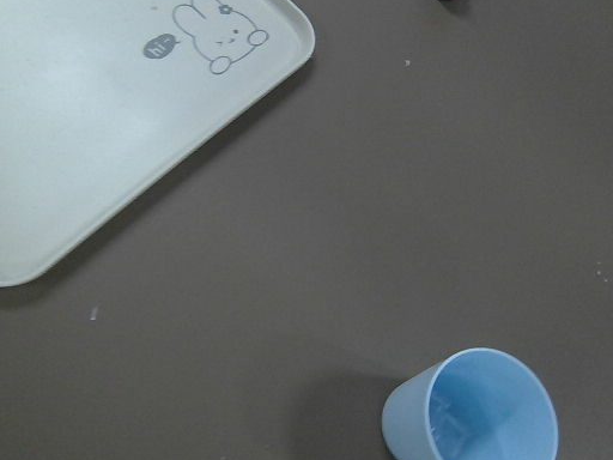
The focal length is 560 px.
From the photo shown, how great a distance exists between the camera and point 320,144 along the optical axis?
41.7 centimetres

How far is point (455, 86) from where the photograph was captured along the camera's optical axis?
18.62 inches

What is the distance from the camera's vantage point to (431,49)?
0.480 meters

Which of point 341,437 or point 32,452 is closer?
point 32,452

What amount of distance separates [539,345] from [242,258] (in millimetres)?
226

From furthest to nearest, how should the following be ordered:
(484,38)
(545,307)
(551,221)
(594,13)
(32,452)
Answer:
(594,13)
(484,38)
(551,221)
(545,307)
(32,452)

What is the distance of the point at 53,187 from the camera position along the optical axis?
349 millimetres

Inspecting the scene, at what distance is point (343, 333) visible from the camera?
0.371 metres

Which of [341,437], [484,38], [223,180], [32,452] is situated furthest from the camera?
[484,38]

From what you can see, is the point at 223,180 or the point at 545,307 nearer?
the point at 223,180

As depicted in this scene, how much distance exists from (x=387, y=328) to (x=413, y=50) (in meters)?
0.239

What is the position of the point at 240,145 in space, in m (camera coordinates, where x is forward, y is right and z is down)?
(0.398, -0.047, -0.060)

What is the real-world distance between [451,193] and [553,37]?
0.210 m

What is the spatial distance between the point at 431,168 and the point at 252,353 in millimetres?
202

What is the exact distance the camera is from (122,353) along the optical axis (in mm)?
328

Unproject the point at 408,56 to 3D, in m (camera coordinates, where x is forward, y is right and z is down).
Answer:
(0.470, 0.085, -0.143)

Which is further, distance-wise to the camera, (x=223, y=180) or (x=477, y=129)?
(x=477, y=129)

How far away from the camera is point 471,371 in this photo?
316mm

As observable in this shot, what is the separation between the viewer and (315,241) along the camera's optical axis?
0.388m

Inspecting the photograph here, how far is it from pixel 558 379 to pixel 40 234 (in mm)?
367

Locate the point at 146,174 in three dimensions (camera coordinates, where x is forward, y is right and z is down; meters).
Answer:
(0.368, -0.106, -0.037)

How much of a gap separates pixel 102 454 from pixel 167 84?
24.7 centimetres

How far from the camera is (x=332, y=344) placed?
1.202 feet
